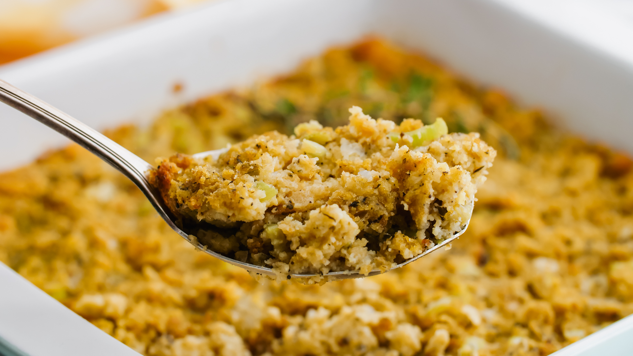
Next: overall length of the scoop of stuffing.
8.0 centimeters
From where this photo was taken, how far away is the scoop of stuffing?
21.7 centimeters
